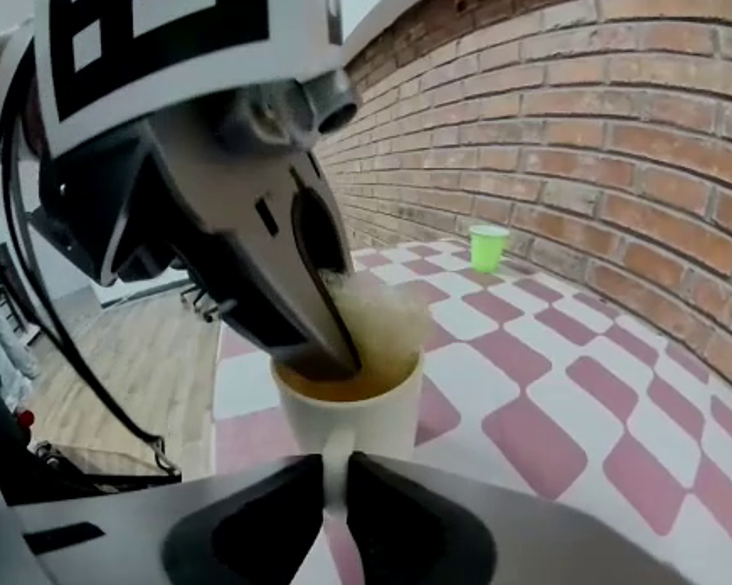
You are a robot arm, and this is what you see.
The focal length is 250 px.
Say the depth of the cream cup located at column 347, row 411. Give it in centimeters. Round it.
10 cm from the camera.

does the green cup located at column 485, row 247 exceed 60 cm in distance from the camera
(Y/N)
N.

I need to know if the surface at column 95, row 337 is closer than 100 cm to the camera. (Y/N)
N.

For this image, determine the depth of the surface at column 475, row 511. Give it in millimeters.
Somewhere near 41 mm.

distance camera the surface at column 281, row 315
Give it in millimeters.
Approximately 98 mm.

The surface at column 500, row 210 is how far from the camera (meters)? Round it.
Around 0.58 m.

